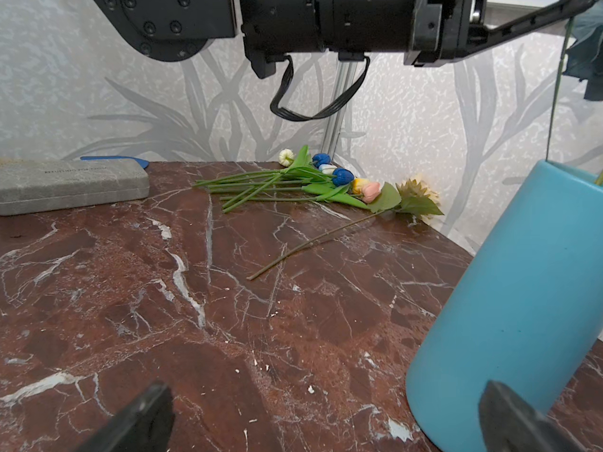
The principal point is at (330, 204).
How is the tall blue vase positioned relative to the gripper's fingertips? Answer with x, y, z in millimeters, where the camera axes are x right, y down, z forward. (139, -21, 96)
